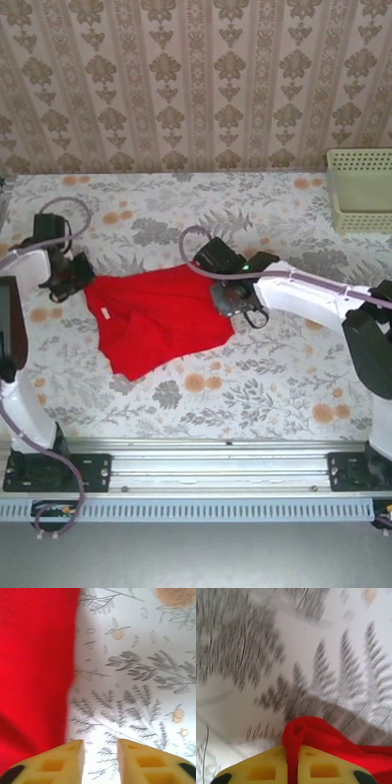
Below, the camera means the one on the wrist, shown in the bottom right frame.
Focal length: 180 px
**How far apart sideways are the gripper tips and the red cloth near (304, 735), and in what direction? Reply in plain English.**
Roughly 0.008 m to the right for the red cloth near (304, 735).

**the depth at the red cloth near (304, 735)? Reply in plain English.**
Its depth is about 0.106 m.

